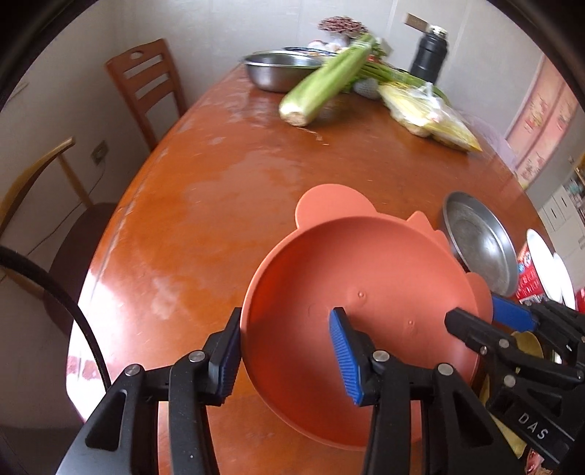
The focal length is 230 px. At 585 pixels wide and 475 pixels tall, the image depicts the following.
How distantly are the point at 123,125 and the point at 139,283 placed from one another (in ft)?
3.780

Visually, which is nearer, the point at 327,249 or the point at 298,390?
the point at 298,390

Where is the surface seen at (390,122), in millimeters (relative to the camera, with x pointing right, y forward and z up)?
(181, 324, 240)

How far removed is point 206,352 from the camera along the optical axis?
79 mm

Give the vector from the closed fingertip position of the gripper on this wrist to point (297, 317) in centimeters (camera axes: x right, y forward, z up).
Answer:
(0.4, -1.1, 0.1)

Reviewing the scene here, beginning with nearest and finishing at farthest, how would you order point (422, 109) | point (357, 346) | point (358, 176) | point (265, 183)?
point (357, 346), point (265, 183), point (358, 176), point (422, 109)

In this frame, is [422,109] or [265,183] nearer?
[265,183]

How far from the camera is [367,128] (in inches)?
11.58

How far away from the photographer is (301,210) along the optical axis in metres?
0.124

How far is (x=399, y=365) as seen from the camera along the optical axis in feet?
0.218

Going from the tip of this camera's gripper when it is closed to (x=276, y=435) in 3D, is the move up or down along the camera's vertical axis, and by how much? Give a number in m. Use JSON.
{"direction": "down", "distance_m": 0.073}

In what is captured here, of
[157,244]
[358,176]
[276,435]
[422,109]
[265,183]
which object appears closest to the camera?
[276,435]

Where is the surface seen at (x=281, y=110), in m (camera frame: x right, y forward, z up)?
(-0.011, 0.248, 0.188)

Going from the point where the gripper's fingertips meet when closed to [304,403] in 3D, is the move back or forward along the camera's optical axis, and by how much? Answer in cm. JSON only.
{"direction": "back", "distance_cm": 3.5}

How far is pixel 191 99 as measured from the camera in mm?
869

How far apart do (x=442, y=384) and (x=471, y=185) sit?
36.0cm

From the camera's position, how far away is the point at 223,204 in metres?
0.187

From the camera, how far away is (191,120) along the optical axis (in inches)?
10.55

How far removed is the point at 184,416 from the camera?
4.5cm

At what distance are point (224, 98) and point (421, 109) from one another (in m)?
0.345

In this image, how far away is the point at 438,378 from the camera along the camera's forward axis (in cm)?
5.8

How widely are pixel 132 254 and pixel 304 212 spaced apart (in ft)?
0.470

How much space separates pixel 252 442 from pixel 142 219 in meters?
0.197

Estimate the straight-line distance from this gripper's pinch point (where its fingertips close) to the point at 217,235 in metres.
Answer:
0.085

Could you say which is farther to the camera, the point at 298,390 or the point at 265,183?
the point at 265,183

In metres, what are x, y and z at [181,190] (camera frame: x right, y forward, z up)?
(-0.105, 0.192, 0.063)

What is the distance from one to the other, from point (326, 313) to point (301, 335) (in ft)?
0.064
